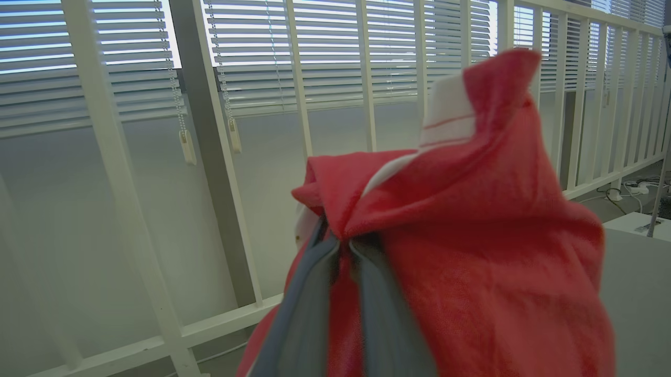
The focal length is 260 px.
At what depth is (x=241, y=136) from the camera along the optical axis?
2.164 ft

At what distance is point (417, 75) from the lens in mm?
787

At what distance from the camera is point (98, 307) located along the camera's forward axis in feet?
2.06

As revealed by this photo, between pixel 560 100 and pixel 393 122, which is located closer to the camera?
pixel 393 122

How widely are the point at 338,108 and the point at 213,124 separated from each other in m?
0.34

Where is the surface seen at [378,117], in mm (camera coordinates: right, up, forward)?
(138, 220, 799)

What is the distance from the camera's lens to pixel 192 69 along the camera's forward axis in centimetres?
56.2

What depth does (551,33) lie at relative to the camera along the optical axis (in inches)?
37.88

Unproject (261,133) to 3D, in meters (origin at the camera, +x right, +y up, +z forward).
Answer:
(-0.193, 0.143, 0.673)

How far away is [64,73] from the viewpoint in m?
0.47

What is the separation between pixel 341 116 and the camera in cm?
75.0

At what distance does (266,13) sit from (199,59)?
0.19m

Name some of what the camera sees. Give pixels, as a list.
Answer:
- white railing (131, 209)

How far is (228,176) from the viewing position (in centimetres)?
62.3

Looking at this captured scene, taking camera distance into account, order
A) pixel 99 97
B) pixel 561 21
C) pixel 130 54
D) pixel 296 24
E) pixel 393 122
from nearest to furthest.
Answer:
pixel 99 97 < pixel 130 54 < pixel 296 24 < pixel 393 122 < pixel 561 21

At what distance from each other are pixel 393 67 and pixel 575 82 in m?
0.94

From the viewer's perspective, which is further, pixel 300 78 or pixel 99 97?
pixel 300 78

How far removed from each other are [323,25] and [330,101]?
19.0cm
